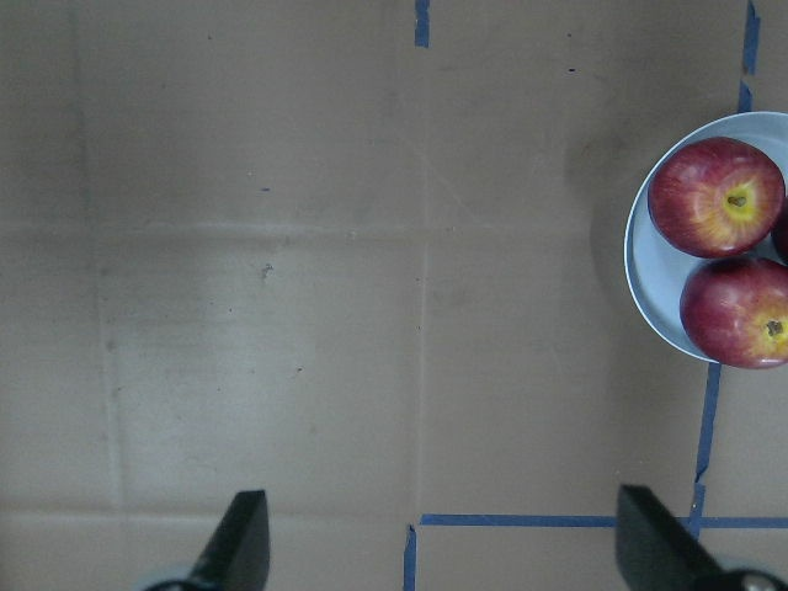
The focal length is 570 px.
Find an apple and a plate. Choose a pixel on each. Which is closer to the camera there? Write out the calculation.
Apple: at (718, 191), depth ≈ 35.4 cm
Plate: at (658, 267), depth ≈ 42.6 cm
Comparison: 35.4 < 42.6
Answer: apple
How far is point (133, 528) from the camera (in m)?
0.472
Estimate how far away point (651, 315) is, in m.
0.424
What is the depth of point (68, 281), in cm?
43.4
